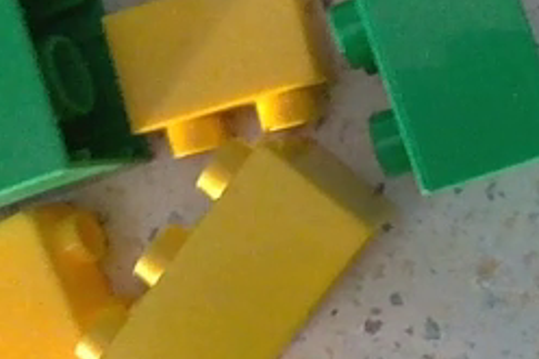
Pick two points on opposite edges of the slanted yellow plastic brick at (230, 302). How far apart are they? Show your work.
Actual size ≈ 2.5 cm
Endpoints: (153, 241), (286, 347)
Size in pixels = √((286 − 153)² + (347 − 241)²) = 170 px
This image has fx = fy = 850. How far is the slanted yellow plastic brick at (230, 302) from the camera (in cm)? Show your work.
Depth = focal length × actual size / size in pixels = 850 × 2.5 / 170 = 12.5 cm
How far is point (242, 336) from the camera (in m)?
0.117
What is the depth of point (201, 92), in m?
0.131
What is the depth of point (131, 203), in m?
0.152
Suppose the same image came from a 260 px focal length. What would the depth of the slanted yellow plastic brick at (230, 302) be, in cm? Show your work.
Depth = focal length × actual size / size in pixels = 260 × 2.5 / 170 = 3.8 cm
